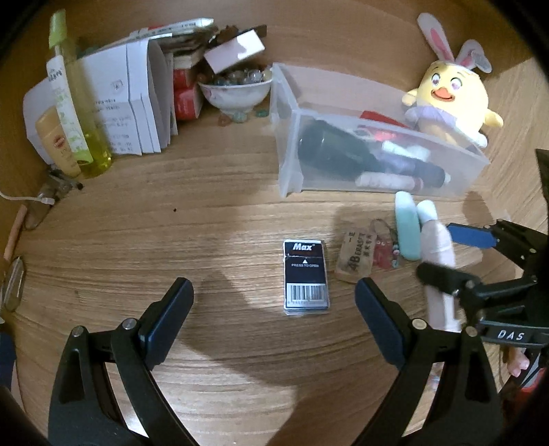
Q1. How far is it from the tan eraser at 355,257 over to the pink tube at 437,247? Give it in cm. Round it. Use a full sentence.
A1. Between the tan eraser at 355,257 and the pink tube at 437,247, the distance is 8 cm.

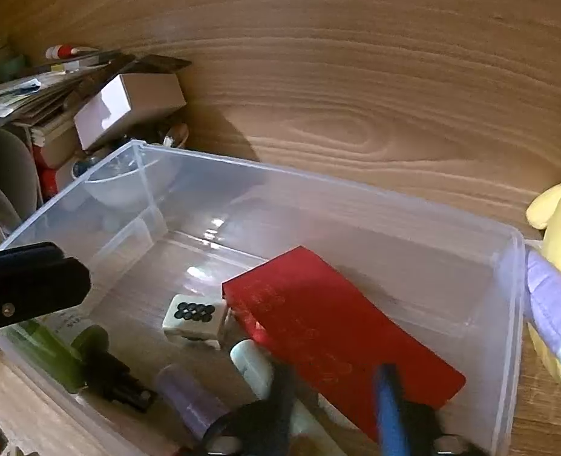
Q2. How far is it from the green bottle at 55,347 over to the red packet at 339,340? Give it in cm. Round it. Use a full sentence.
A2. Between the green bottle at 55,347 and the red packet at 339,340, the distance is 14 cm.

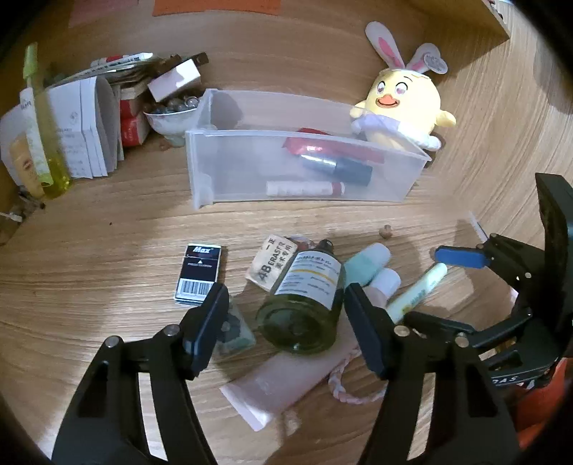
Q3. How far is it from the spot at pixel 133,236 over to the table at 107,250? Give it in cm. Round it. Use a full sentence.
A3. Between the spot at pixel 133,236 and the table at 107,250, the distance is 3 cm.

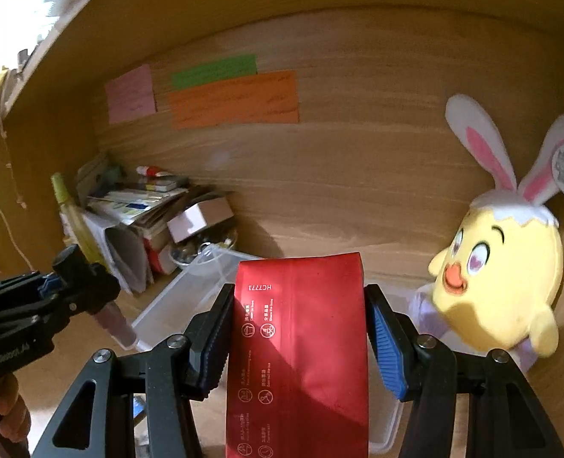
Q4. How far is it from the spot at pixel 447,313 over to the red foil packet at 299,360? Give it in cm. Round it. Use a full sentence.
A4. Between the spot at pixel 447,313 and the red foil packet at 299,360, the distance is 18 cm.

